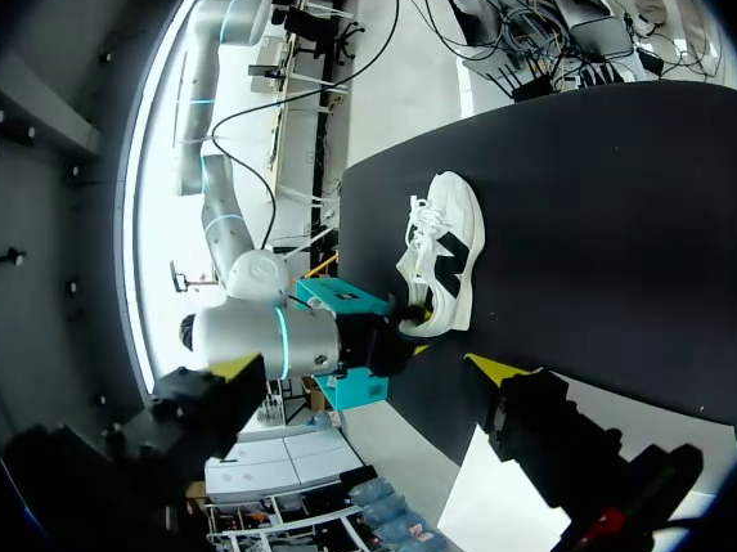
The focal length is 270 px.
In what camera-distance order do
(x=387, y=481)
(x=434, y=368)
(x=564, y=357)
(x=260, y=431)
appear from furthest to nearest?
(x=260, y=431) > (x=387, y=481) > (x=434, y=368) > (x=564, y=357)

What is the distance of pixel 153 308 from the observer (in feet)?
8.645

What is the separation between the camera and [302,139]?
3222 millimetres

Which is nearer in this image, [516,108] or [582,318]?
[582,318]

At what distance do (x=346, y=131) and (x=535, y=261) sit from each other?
2.882 m

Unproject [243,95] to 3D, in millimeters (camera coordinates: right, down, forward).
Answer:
(-1608, -2323, 2668)

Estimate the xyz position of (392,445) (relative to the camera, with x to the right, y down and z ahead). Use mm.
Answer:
(233, 1556, 2126)

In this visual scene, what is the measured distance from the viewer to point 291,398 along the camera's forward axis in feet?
11.889

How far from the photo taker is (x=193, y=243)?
278.2 centimetres

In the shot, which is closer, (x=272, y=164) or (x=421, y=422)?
(x=421, y=422)

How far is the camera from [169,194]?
2514 millimetres

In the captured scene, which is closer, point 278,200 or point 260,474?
point 260,474

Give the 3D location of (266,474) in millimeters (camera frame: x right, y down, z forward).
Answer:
(-1115, 2258, 2296)

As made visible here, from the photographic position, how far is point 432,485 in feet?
5.297

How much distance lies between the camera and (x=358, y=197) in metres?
0.840

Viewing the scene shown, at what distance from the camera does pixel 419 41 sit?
1.494 m

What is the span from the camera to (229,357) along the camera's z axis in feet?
0.900

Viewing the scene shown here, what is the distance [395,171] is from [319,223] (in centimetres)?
298.6

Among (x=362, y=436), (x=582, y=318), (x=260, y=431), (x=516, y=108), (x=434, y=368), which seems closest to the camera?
(x=582, y=318)

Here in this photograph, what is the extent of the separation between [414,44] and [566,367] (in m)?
2.338

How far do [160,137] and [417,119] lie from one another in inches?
119.77

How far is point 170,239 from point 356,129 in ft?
8.315

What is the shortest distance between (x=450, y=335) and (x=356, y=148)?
8.047 feet
